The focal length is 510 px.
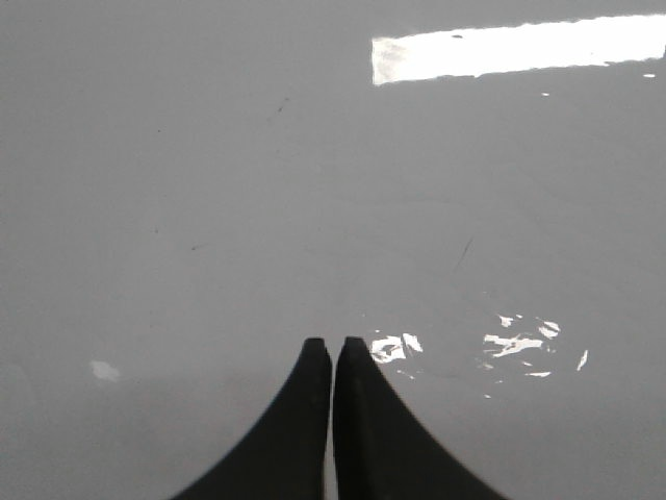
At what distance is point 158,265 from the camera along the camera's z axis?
0.206 meters

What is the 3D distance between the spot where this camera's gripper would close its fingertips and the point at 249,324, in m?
0.090

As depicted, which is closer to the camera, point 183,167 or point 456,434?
point 456,434

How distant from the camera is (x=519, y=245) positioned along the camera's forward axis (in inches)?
8.11

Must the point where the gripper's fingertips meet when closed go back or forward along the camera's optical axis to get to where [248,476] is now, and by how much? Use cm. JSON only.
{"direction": "back", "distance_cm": 5.2}

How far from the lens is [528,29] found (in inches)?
9.21

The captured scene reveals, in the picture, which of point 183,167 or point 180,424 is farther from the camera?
point 183,167

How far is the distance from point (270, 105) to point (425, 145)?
69 mm

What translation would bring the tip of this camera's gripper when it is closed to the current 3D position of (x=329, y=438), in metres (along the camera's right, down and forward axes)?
(-0.001, 0.026, 0.030)

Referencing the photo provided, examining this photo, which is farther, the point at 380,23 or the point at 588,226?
the point at 380,23

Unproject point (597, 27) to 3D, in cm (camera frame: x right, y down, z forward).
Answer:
(11.9, -9.1, 23.3)

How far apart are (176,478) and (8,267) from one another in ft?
0.348

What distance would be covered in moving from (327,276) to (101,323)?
89 millimetres

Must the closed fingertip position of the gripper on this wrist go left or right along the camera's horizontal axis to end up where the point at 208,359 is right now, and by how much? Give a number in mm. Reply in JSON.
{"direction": "left", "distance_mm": 47}

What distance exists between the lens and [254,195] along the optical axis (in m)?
0.214

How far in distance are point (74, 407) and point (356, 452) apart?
0.520ft

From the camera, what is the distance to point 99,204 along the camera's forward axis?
213 mm

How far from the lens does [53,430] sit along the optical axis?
19.0 centimetres

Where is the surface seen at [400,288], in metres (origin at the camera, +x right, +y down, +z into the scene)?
(0.026, 0.023, 0.202)

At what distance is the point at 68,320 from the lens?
20.0 cm

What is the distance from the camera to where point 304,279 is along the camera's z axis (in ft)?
0.670

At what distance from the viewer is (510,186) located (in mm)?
213

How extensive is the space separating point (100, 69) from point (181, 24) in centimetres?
4.1

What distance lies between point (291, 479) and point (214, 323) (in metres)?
0.142

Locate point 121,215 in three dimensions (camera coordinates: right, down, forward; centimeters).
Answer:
(-8.7, -0.6, 21.2)
